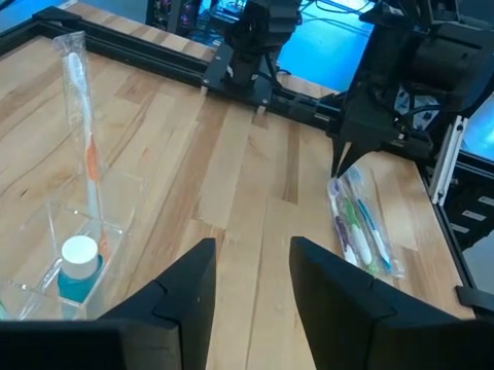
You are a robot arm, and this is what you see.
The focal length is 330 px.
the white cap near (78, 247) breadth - 2.1 centimetres
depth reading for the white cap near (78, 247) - 22.1 centimetres
